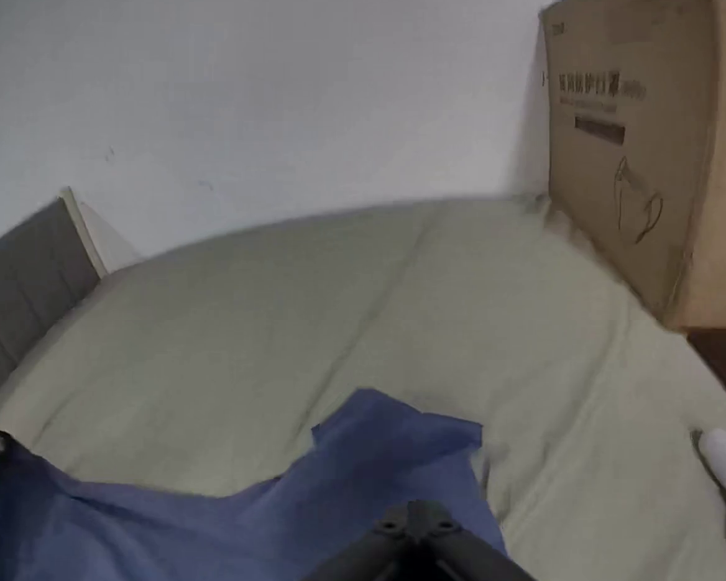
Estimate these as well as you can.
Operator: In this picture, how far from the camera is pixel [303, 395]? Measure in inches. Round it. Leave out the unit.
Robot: 14
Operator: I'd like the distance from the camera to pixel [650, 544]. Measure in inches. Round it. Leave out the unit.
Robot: 6
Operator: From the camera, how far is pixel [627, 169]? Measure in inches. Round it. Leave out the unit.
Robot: 16
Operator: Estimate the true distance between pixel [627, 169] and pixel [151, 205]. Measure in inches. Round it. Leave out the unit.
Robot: 49
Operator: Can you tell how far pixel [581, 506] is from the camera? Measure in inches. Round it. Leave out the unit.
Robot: 7
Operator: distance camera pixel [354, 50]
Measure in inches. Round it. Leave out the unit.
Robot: 30
